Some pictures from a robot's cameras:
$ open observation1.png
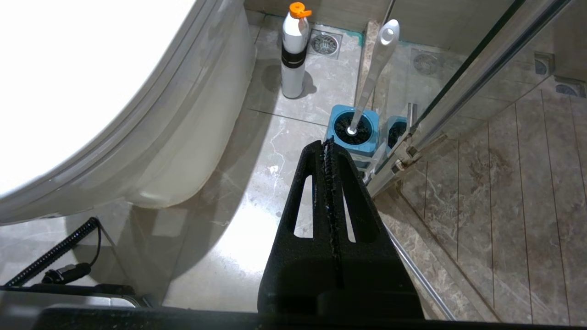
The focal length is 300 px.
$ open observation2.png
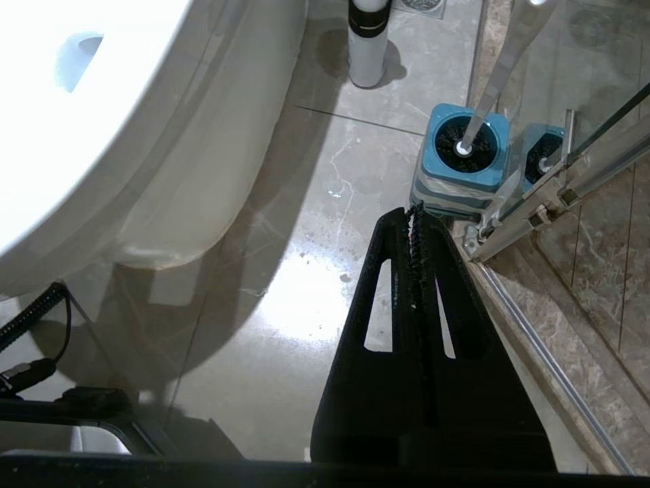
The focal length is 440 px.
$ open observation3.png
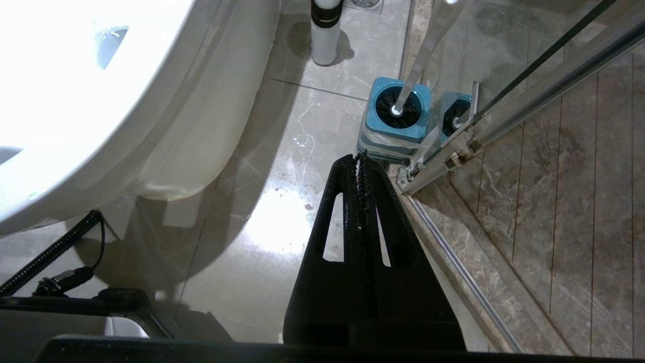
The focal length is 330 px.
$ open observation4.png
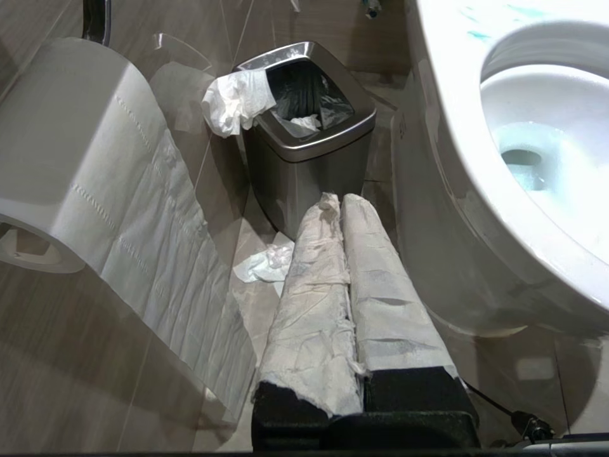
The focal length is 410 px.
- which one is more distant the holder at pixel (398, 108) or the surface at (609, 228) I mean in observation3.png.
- the surface at (609, 228)
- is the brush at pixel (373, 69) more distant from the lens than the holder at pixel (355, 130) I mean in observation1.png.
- no
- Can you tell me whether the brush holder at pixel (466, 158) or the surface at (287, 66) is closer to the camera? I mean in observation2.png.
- the brush holder at pixel (466, 158)
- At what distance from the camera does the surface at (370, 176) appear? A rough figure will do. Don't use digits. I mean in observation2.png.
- six hundred seventy-three millimetres
